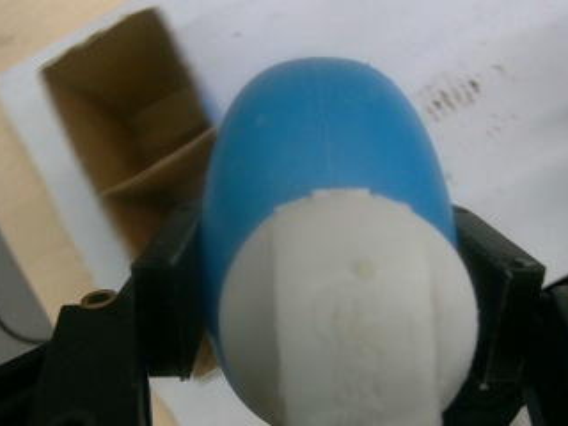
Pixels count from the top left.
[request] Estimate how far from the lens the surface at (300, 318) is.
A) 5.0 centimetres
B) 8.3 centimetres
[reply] A) 5.0 centimetres
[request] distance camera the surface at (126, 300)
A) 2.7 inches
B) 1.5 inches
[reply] A) 2.7 inches
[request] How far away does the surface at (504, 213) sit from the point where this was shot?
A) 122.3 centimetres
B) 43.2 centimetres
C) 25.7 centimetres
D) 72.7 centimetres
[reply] B) 43.2 centimetres
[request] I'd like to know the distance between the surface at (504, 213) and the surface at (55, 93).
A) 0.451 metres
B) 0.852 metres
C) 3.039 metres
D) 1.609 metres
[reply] A) 0.451 metres
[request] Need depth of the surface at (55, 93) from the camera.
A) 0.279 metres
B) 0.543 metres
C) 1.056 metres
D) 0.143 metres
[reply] A) 0.279 metres
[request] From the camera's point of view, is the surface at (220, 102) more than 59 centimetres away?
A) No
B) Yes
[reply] A) No
